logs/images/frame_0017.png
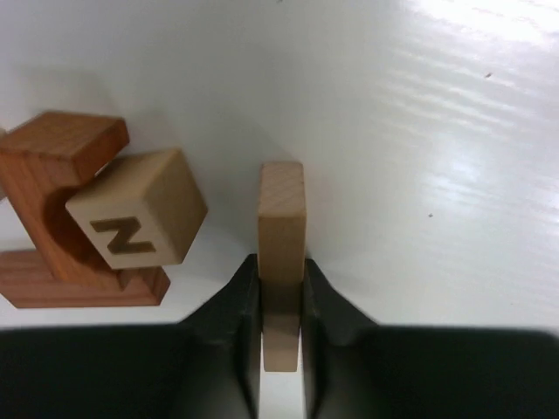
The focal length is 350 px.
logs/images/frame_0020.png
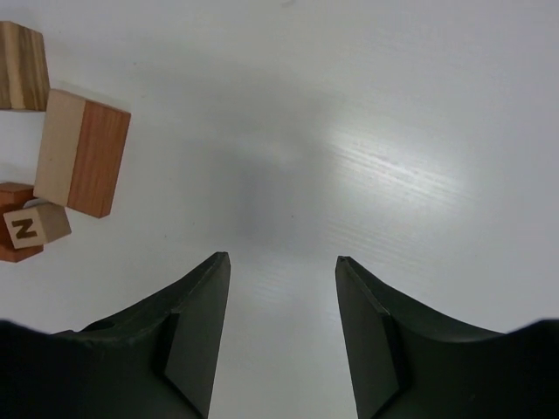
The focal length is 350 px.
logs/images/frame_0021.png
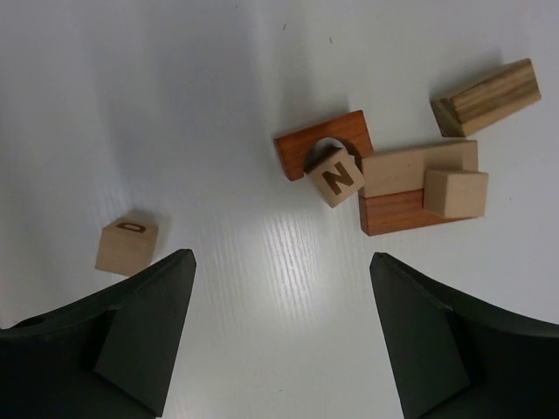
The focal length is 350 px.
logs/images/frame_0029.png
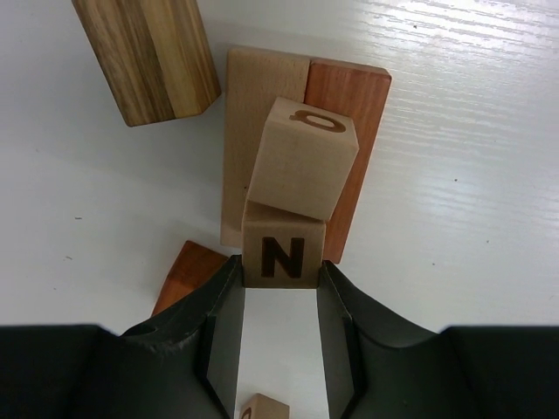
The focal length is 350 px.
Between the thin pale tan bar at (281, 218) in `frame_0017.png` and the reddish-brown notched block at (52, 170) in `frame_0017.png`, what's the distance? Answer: 6.9 centimetres
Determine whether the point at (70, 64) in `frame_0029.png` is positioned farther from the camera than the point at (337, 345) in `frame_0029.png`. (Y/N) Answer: Y
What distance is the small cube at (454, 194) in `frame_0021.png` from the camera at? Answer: 22.5 centimetres
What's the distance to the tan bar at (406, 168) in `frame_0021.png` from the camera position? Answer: 24.9 centimetres
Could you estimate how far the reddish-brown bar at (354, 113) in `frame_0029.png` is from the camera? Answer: 12.9 centimetres
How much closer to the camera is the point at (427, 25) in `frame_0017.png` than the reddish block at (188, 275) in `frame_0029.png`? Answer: 8.0 centimetres
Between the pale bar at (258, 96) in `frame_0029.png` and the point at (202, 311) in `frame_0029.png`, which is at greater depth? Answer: the pale bar at (258, 96) in `frame_0029.png`
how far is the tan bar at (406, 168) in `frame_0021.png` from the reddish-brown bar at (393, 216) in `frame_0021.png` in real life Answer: 3.6 centimetres
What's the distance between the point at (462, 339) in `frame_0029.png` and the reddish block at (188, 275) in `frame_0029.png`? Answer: 15.0 centimetres
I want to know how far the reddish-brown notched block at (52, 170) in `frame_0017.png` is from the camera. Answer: 10.0 centimetres
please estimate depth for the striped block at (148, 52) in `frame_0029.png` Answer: 10.9 centimetres
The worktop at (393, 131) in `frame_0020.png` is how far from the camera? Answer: 26.5 centimetres
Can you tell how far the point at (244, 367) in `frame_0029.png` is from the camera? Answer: 24.7 centimetres
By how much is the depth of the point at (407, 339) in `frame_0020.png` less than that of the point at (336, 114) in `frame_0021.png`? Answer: 18.5 centimetres
